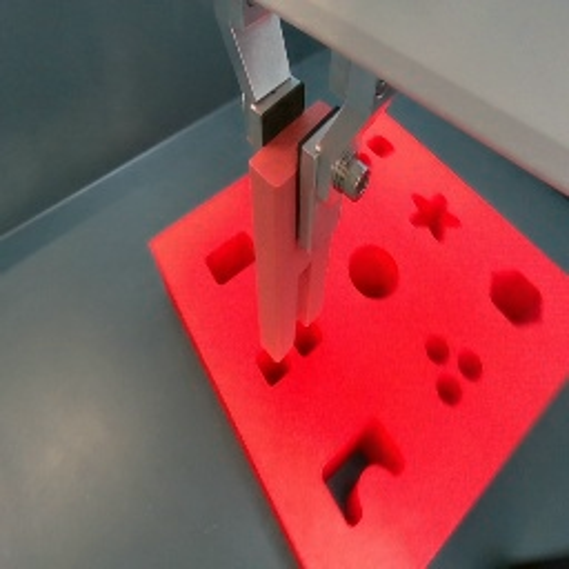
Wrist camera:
<question>Point (407,474): more than 3.6 inches from the lens or not?</question>
<answer>yes</answer>
<question>Find the depth of point (85,434). I need it in inches.</question>
<answer>9.8</answer>
<question>How far off is point (401,410) from whoever took this picture (inches)?</question>
<answer>7.9</answer>
